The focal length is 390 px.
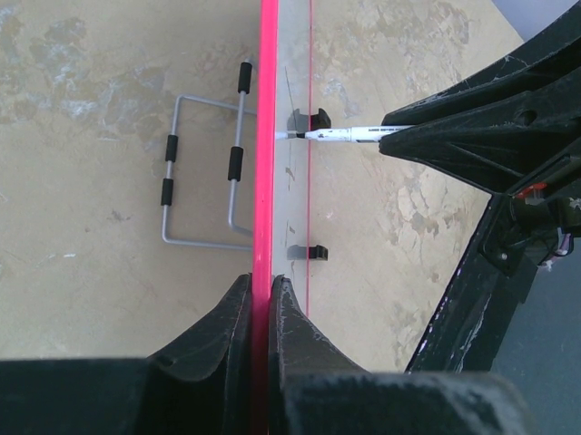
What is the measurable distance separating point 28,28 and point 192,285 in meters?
0.282

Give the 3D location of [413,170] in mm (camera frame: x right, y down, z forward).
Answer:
(162, -62, 518)

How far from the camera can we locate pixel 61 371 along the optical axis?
0.033 m

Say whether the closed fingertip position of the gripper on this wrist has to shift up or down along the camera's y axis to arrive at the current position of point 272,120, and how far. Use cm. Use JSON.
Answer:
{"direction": "up", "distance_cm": 5.7}

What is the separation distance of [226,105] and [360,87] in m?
0.184

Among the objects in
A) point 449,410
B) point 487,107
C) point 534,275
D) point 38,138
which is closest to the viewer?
point 449,410

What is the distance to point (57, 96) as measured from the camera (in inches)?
13.94

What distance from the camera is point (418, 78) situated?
0.543m

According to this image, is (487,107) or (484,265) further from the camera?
(484,265)

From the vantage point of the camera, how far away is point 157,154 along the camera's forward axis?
385 mm

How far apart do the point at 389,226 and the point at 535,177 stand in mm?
282

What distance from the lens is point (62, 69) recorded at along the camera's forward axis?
358 millimetres

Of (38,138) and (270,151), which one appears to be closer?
(270,151)

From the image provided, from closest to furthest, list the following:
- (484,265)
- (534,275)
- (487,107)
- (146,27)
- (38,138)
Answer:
(487,107) < (38,138) < (146,27) < (484,265) < (534,275)

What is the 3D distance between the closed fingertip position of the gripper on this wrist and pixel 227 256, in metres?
0.259

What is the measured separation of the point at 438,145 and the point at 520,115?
0.045 meters

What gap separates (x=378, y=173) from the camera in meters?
0.494

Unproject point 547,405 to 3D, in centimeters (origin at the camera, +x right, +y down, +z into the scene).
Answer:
(36.9, 27.0, 55.6)

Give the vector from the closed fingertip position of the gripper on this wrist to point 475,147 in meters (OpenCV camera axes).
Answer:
(0.112, -0.064, 0.068)

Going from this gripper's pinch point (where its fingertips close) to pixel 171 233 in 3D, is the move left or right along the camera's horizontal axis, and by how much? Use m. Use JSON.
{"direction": "left", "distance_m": 0.107}

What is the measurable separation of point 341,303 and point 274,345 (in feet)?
1.240

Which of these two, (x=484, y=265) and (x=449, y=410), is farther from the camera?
(x=484, y=265)

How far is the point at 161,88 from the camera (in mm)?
394

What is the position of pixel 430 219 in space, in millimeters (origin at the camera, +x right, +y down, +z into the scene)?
(186, 3, 520)

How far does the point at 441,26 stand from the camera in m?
0.576

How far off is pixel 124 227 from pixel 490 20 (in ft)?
2.074

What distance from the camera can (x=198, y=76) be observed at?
412 millimetres
